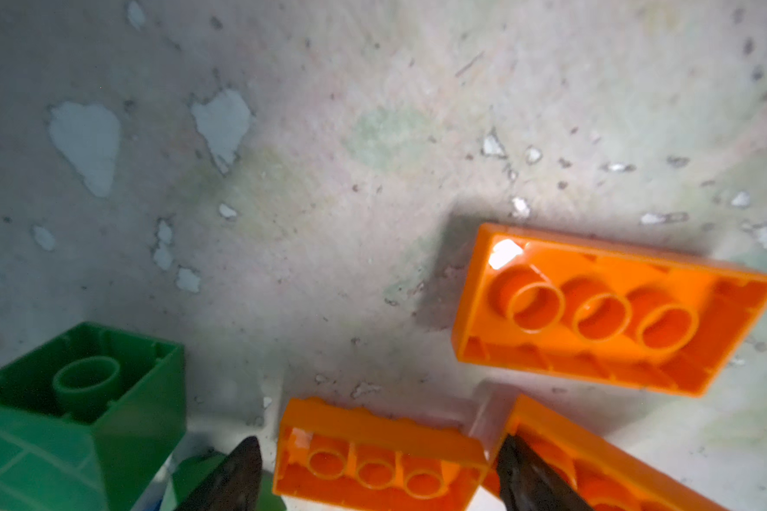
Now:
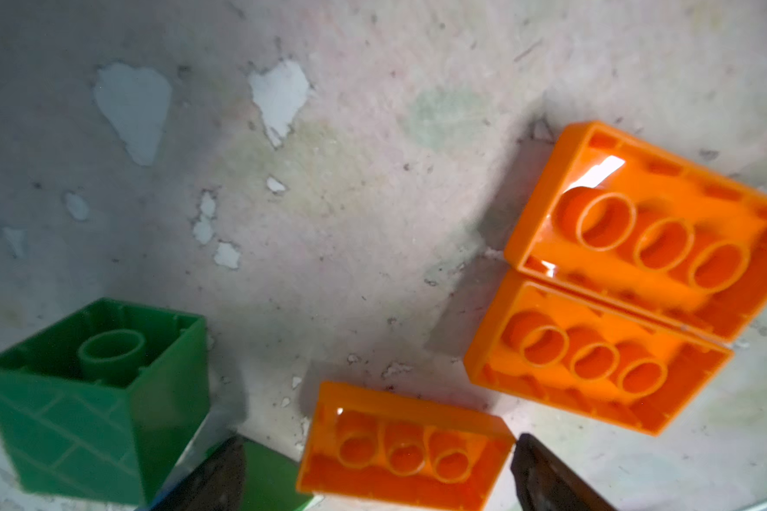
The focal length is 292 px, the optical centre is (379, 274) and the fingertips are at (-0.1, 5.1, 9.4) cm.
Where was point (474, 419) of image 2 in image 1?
[447, 445]
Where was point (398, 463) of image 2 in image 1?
[368, 477]
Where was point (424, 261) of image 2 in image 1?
[382, 281]
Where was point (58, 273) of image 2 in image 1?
[34, 301]
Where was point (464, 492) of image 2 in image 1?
[438, 508]
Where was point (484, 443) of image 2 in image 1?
[457, 467]
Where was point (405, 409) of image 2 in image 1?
[373, 431]
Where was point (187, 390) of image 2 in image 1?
[164, 415]
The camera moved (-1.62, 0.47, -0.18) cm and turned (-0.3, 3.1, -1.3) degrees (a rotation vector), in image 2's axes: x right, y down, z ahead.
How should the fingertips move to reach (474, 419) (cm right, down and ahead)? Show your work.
Same point in image 1: (447, 445)
Lens distortion: small
Corrected for the turn = (447, 445) rotated by (0.3, -3.1, 1.3) degrees = (427, 442)
Shift in x = 427 − 474 = -47 px
Pixels from centre = 427 − 379 = 48 px
Depth = (focal length × move right − pixels from centre × move ahead) ÷ shift = (292 × (-1.62) − 48 × (-0.18)) ÷ (-47) = (-473.04 − (-8.64)) ÷ (-47) = -464.4 ÷ (-47) = 9.9 cm
Right of the camera ≈ 3.2 cm
Down from the camera ≈ 4.6 cm
From the fingertips = (right, down, depth) − fingertips = (3.2, 4.6, 9.9) − (-0.1, 5.1, 9.4) = (3.3, -0.5, 0.5) cm
If I closed now, would that point be between the fingertips? maybe
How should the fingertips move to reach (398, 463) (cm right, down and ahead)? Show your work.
Same point in image 1: (368, 477)
Lens distortion: small
Corrected for the turn = (368, 477) rotated by (0.3, -3.1, 1.3) degrees = (348, 475)
Shift in x = 348 − 398 = -50 px
Pixels from centre = 348 − 379 = -31 px
Depth = (focal length × move right − pixels from centre × move ahead) ÷ shift = (292 × (-1.62) − (-31) × (-0.18)) ÷ (-50) = (-473.04 − 5.58) ÷ (-50) = -478.62 ÷ (-50) = 9.6 cm
Right of the camera ≈ 0.6 cm
Down from the camera ≈ 5.8 cm
From the fingertips = (right, down, depth) − fingertips = (0.6, 5.8, 9.6) − (-0.1, 5.1, 9.4) = (0.7, 0.7, 0.2) cm
If I closed now, would that point be between the fingertips? yes
